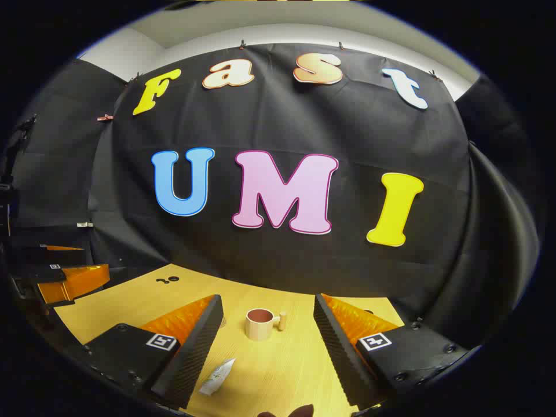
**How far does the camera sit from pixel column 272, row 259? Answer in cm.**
Looks like 70.7 cm.

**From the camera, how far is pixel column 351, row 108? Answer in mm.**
The camera is 559 mm from pixel column 351, row 108.

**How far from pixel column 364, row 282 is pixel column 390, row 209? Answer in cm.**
Looks like 35.0 cm.

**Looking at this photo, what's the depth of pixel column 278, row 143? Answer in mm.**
About 624 mm from the camera.

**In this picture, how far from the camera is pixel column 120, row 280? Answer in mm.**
Around 715 mm.

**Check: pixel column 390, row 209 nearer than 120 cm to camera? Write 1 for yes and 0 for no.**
1

